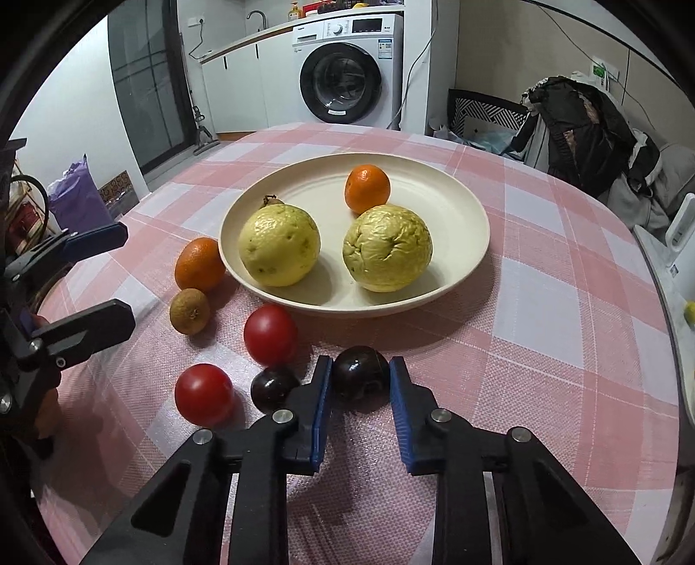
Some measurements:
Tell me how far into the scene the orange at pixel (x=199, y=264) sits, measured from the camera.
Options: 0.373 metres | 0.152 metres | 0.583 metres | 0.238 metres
0.152 metres
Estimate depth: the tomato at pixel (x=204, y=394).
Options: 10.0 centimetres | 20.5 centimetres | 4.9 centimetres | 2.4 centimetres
10.0 centimetres
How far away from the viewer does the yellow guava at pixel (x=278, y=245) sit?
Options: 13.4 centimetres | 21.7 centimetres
13.4 centimetres
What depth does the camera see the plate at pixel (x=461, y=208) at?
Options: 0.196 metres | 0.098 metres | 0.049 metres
0.196 metres
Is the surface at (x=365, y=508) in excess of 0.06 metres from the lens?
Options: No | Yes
Yes
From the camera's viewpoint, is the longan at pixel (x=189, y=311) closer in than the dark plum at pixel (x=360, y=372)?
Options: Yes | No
No
